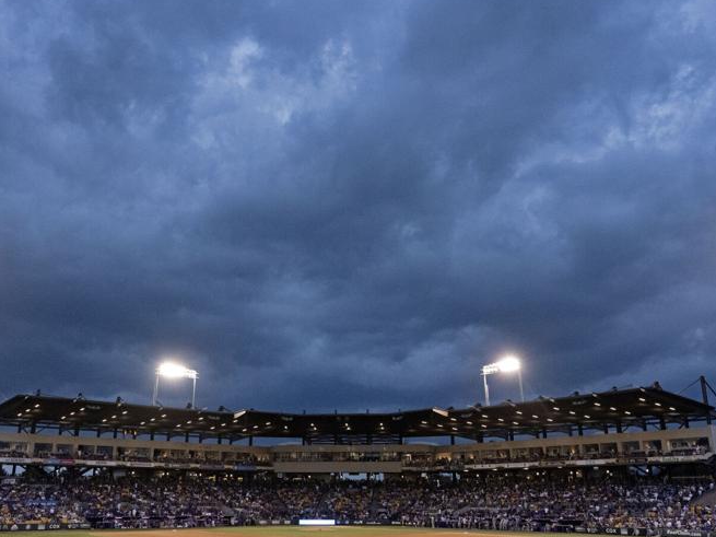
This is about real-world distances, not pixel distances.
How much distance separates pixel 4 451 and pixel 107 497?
1421 centimetres

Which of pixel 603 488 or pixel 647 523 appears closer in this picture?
pixel 647 523

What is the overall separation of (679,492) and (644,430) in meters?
12.0

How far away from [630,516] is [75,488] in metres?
62.2

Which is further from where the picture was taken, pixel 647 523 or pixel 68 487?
pixel 68 487

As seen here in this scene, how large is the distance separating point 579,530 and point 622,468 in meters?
22.2

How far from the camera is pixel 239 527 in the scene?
70113 millimetres

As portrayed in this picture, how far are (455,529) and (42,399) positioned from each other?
48.0 meters

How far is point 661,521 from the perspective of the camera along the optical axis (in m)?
56.7

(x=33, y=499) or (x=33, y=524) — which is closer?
(x=33, y=524)

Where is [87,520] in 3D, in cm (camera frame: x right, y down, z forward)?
(-2817, 2609, 6545)

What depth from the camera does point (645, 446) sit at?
75486 millimetres

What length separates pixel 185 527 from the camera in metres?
68.9

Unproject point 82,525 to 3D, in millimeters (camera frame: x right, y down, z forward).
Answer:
(-28132, 26099, 64079)

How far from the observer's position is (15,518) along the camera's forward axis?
59.5 meters

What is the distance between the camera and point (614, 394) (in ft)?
219

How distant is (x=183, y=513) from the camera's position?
2922 inches

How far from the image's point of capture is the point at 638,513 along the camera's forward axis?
62.1 metres

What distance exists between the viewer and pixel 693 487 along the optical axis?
66.2 metres

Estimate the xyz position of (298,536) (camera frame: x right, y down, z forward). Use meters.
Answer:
(-5.19, 23.08, 55.27)

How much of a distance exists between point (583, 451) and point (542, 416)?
6.52 meters
